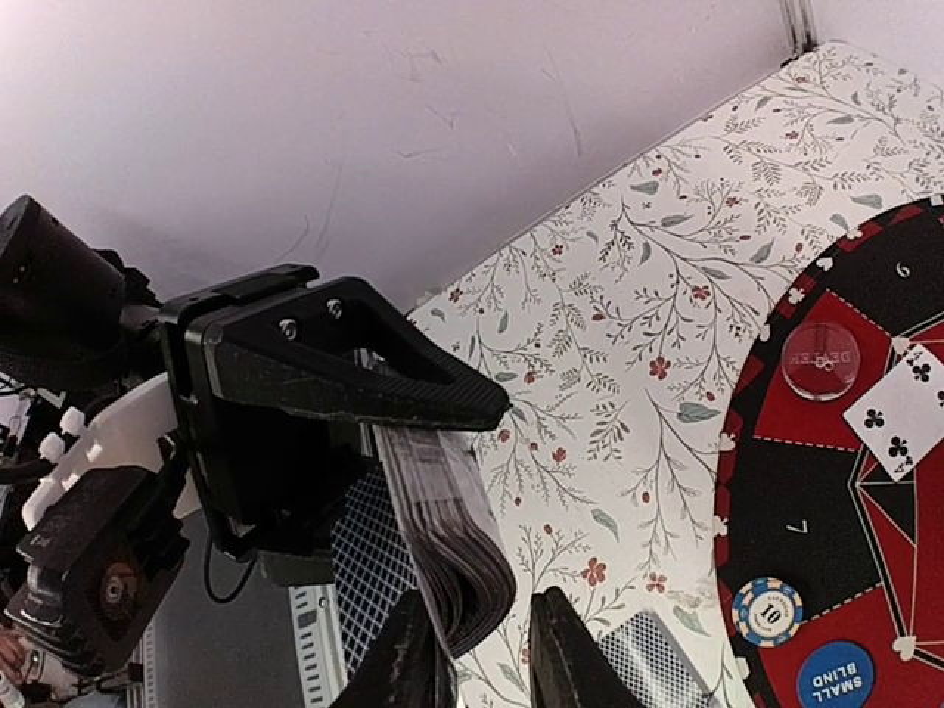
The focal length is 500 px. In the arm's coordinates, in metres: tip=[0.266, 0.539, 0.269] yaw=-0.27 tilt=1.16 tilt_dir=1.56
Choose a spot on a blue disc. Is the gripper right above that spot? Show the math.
Blue disc: at (837, 674)
Spot straight below the gripper: (493, 611)
Error right in the image ~ 0.091 m
Error up in the image ~ -0.051 m
Image right, in the arm's axes = (cos(yaw), sin(yaw)) = (cos(-0.27), sin(-0.27)) = (0.964, -0.267)
Image up, in the arm's axes = (-sin(yaw), cos(yaw)) = (0.267, 0.964)
Move = error right * image right + error up * image up = 0.091 * (0.964, -0.267) + (-0.051) * (0.267, 0.964) = (0.074, -0.073) m
New position = tip + move = (0.266, 0.539) + (0.074, -0.073) = (0.340, 0.466) m
Length of the move = sqrt(0.074**2 + (-0.073)**2) = 0.104 m
Lined up (within 0.02 m)? 0.104 >= 0.02, so no
